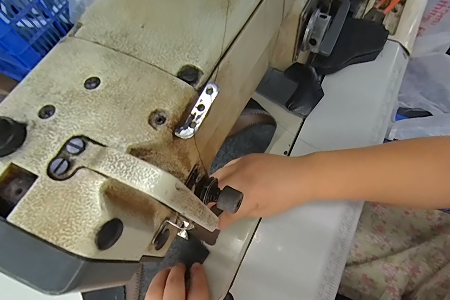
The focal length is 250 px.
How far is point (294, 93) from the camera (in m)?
0.365
